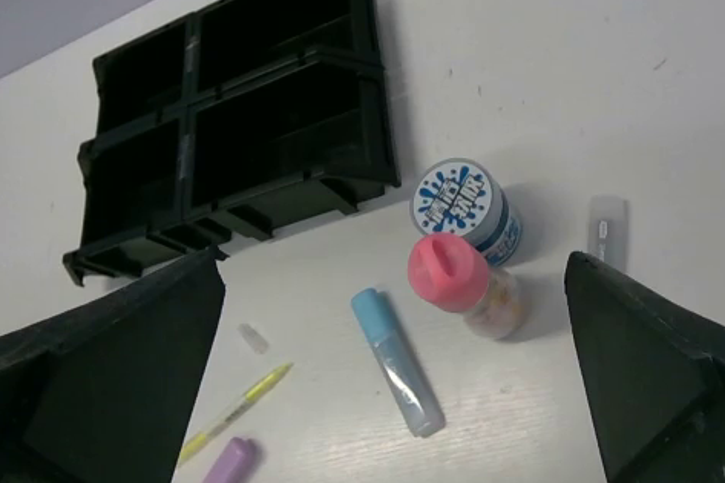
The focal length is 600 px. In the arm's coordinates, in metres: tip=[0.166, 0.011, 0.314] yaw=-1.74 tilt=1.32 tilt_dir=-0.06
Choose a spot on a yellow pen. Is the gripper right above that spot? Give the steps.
Yellow pen: pixel (259, 390)
Going straight down, the gripper lands at: (597, 392)
Offset right in the picture ~ -0.271 m
Offset up in the picture ~ 0.012 m
Picture right, in the arm's axes = (cos(yaw), sin(yaw)) = (cos(-1.74), sin(-1.74)) = (-0.168, -0.986)
Picture up, in the arm's axes = (-sin(yaw), cos(yaw)) = (0.986, -0.168)
Move = offset right * picture right + offset up * picture up = -0.271 * (-0.168, -0.986) + 0.012 * (0.986, -0.168) = (0.057, 0.265) m
New position = tip + move = (0.166, 0.011) + (0.057, 0.265) = (0.223, 0.276) m
Distance to move = sqrt(0.057**2 + 0.265**2) = 0.271 m
Lined up (within 0.02 m)? 0.271 >= 0.02, so no
